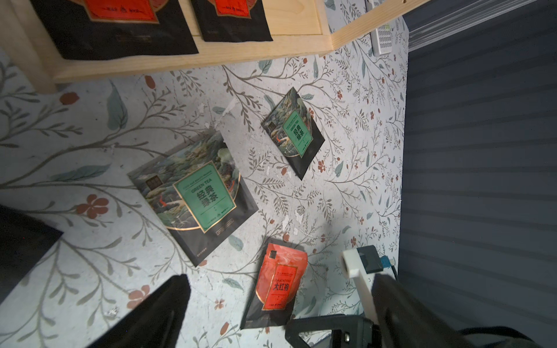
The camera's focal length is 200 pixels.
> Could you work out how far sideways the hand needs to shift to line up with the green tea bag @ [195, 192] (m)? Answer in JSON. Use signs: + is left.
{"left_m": 0.072}
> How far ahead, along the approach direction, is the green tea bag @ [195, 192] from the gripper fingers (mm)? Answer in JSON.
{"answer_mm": 83}
